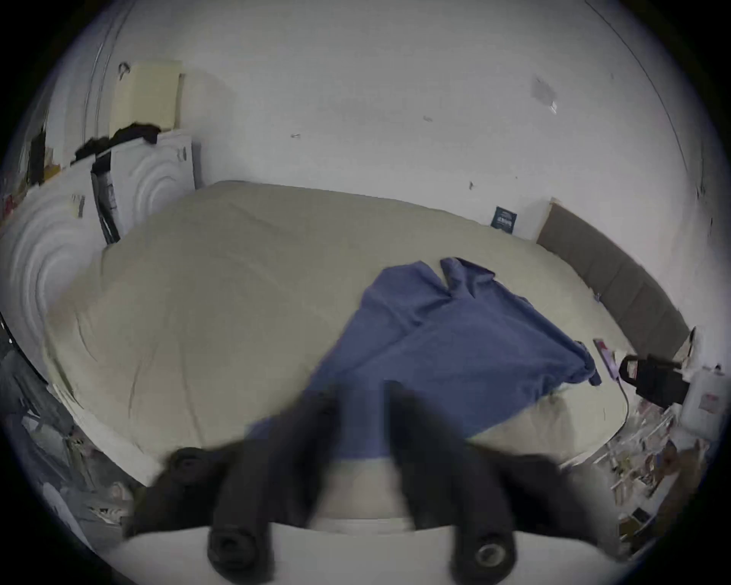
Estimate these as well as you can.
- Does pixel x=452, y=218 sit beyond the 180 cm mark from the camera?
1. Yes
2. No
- 2
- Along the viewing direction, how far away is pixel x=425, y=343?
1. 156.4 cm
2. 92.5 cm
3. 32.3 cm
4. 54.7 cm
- 3
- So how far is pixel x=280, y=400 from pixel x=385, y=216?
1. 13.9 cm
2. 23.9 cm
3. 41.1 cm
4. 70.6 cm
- 4
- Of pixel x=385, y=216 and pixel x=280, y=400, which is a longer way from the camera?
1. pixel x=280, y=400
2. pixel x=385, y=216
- 2
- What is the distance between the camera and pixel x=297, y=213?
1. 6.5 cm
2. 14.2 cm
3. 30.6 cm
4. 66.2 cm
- 4
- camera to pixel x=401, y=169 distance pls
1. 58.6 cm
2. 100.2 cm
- 2
